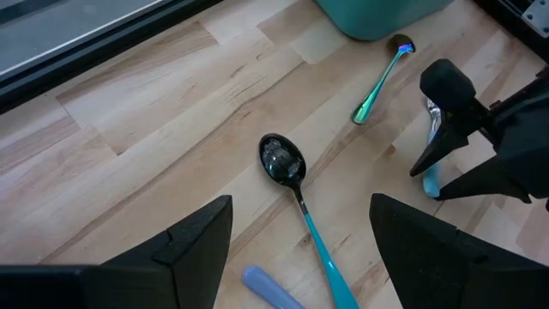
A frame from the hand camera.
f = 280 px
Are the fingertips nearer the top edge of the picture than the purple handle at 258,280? Yes.
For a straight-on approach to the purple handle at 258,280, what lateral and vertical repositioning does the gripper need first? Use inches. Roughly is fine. Needs 1 inch to the left and 5 inches down to point at the purple handle at 258,280.
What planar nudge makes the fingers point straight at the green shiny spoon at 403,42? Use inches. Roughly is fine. Slide 6 inches to the right and 3 inches up.
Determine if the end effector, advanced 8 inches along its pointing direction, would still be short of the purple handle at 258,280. no
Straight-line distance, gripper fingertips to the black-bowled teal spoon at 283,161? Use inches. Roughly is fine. 7 inches.
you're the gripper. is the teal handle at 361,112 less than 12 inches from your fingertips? yes
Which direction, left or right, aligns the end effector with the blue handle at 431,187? Pretty sure it's right.
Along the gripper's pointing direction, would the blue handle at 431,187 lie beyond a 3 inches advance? yes
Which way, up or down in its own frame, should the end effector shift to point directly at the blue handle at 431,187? To aim directly at the blue handle at 431,187, the end effector must shift, in its own frame, down.
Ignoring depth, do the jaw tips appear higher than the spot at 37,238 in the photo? Yes.
